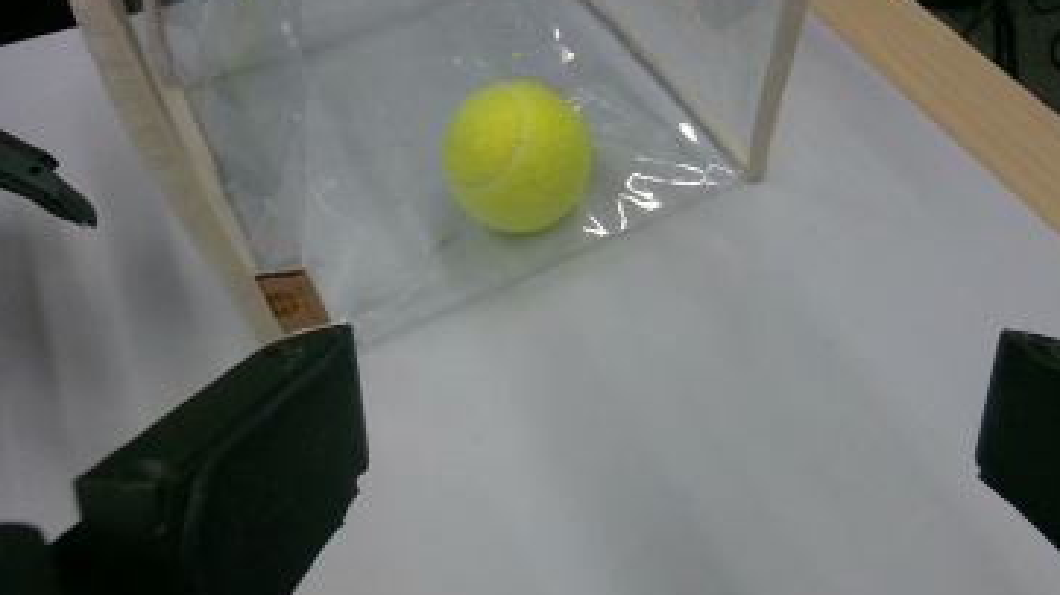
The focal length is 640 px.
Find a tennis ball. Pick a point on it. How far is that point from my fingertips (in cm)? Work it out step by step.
Where the fingertips would meet: pixel (667, 347), depth ≈ 11.2 cm
Tennis ball: pixel (516, 148), depth ≈ 25.9 cm
Forward = object depth − fingertip depth = 25.9 − 11.2 = 14.7 cm
Right of the fingertips ≈ -4.9 cm
Down from the fingertips ≈ -7.2 cm
Distance = √(forward² + right² + down²) = √(14.7² + (-4.9)² + (-7.2)²) = 17.1 cm
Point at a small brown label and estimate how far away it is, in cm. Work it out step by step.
Location: (288, 288)
Opposite edges: (271, 310), (315, 288)
Span in pixels = √((315 − 271)² + (310 − 288)²) = 49 px
True span ≈ 1.9 cm
Depth = focal length × true span ÷ span in pixels = 640 × 1.9 ÷ 49 = 24.8 cm
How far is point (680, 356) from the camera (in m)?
0.282
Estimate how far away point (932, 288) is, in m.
0.304
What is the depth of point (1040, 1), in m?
1.453
